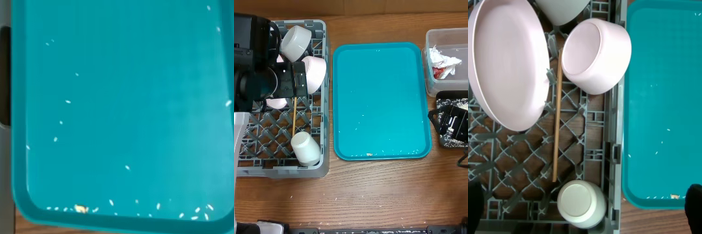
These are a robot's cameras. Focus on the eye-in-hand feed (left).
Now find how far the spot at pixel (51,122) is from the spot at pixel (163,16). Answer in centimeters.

18.9 cm

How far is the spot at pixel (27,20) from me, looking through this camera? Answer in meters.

0.437 m

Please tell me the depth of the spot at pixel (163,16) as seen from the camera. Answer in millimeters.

321 mm

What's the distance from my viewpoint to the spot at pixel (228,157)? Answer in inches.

10.8 in

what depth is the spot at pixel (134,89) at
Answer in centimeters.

33.1 cm

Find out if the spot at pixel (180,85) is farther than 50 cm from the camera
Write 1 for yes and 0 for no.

0

